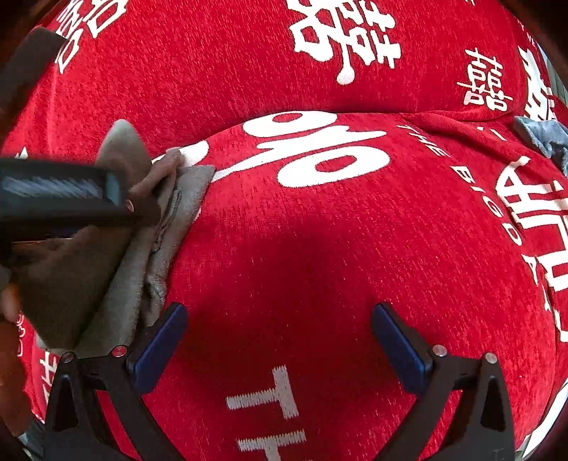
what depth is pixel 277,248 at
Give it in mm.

157 mm.

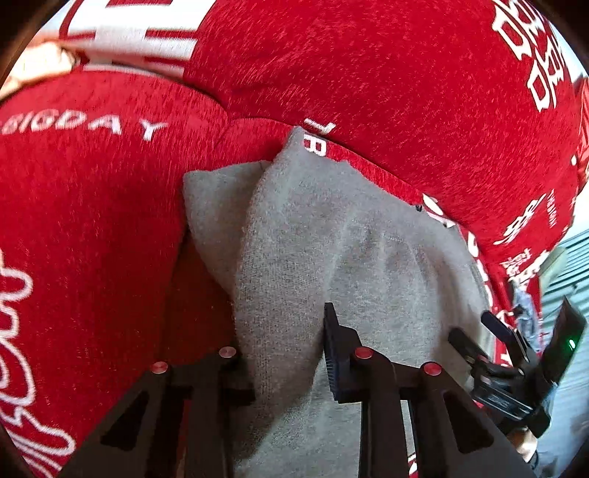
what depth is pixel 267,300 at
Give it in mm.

107 mm.

